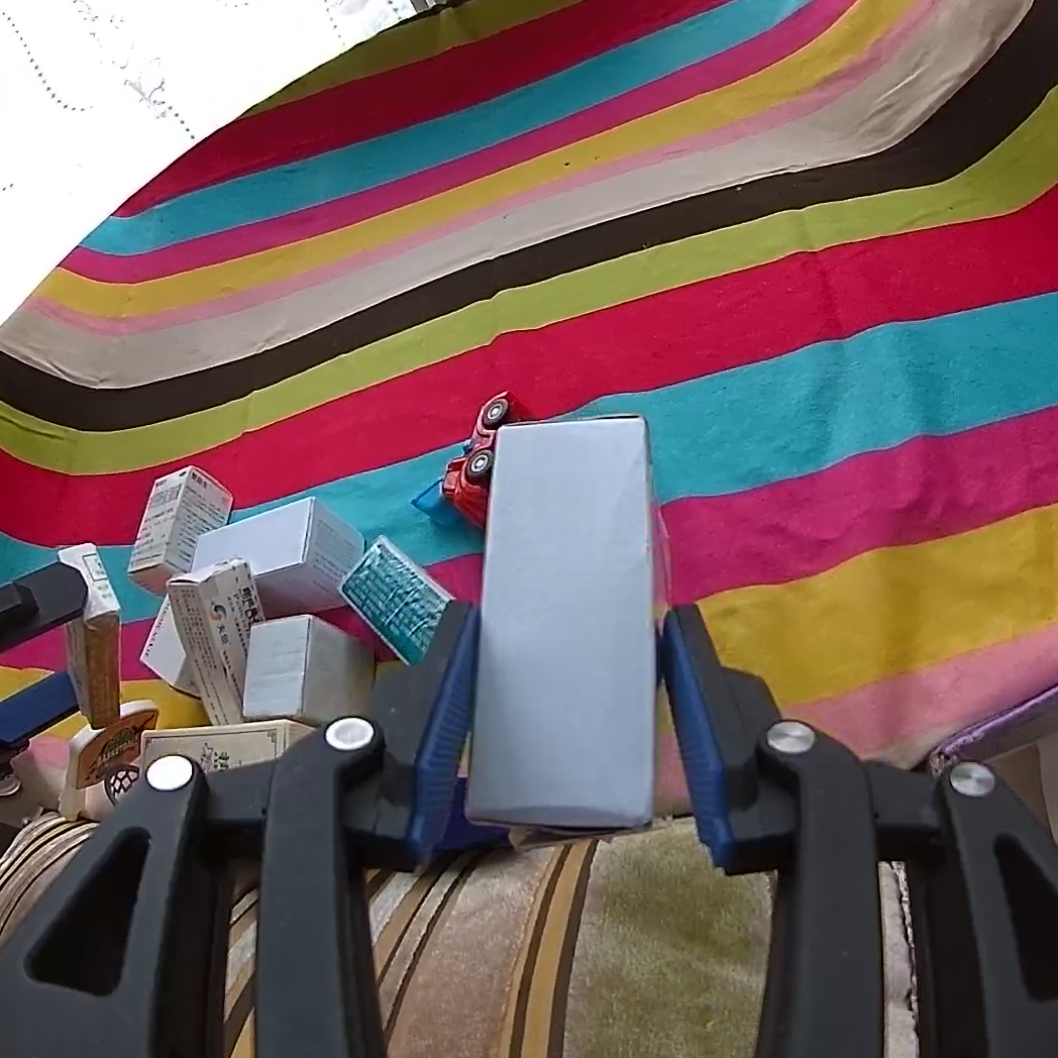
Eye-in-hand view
range to the striped cushion at column 564, row 937 = 127 millimeters
the plain grey box at column 564, row 536 range from camera = 121 millimeters
width across the plain grey box at column 564, row 536 = 33 millimeters
straight-line distance the striped cushion at column 564, row 937 to the plain grey box at column 564, row 536 = 112 millimeters
